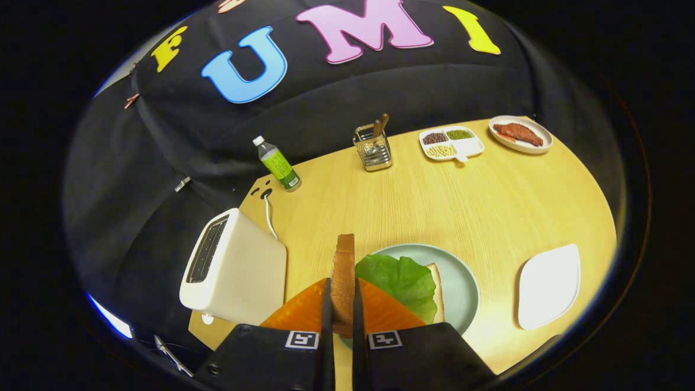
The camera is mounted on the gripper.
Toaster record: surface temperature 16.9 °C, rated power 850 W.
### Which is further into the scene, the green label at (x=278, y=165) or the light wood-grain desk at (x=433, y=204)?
the green label

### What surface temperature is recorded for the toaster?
16.9 °C

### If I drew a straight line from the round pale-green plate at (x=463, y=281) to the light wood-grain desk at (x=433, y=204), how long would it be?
7.2 inches

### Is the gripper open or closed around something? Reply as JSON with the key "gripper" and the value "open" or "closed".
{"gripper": "closed"}

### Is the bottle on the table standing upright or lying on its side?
The bottle is standing upright.

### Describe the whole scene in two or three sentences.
A gripper with orange fingers holds a piece of bread near a plate with lettuce and bread on it, on a light wooden table. Around the table are a white toaster, a bottle, a metal holder, a divided dish of small foods, a dish of reddish-brown food and an empty white tray or board. Behind it hangs dark fabric with large colourful letters.

